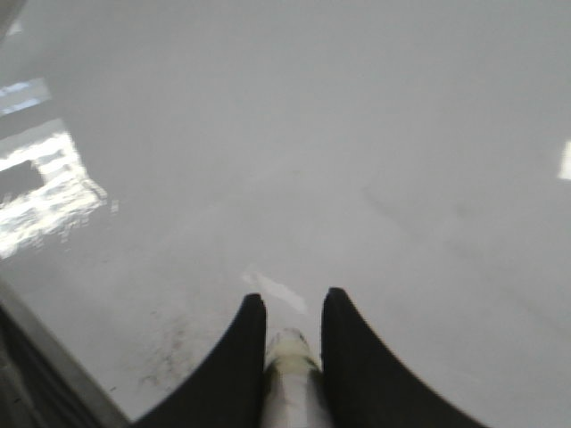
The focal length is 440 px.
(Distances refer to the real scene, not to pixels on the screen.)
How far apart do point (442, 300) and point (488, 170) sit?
86mm

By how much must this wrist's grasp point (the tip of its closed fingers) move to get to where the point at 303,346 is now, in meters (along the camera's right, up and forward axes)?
(0.003, 0.001, -0.022)

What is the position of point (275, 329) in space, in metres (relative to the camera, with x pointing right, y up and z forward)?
(-0.010, -0.091, 0.318)

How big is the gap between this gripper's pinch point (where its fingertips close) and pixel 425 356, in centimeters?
17.7

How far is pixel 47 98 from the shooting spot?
1.900 ft

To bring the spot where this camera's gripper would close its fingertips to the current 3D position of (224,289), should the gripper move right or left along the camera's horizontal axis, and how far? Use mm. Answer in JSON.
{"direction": "left", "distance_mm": 53}

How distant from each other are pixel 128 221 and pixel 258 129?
16.1 centimetres

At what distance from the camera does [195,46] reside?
0.45 meters

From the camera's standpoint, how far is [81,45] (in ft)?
1.87

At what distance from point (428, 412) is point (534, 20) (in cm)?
30.3

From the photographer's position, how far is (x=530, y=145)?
0.881 ft

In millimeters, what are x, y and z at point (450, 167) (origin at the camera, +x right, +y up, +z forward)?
(106, 25, 290)

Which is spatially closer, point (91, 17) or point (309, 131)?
point (309, 131)

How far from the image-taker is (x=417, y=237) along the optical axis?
0.29 m

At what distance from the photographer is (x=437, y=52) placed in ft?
1.03

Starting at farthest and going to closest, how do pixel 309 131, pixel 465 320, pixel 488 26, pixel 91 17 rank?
pixel 91 17, pixel 309 131, pixel 488 26, pixel 465 320

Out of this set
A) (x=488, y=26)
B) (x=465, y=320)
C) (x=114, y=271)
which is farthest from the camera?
(x=114, y=271)

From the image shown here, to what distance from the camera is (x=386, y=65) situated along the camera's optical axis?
0.33 meters

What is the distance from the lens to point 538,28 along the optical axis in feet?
0.93

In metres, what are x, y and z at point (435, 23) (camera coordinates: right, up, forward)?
(0.107, 0.132, 0.321)

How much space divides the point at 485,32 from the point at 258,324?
0.944 feet

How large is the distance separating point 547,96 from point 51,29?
63.5 cm

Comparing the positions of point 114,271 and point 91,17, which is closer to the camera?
point 114,271

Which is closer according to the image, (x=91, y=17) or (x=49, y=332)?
(x=49, y=332)

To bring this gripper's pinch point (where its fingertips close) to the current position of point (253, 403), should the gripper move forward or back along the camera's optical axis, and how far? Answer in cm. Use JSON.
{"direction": "back", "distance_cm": 3.7}

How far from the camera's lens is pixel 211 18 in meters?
0.45
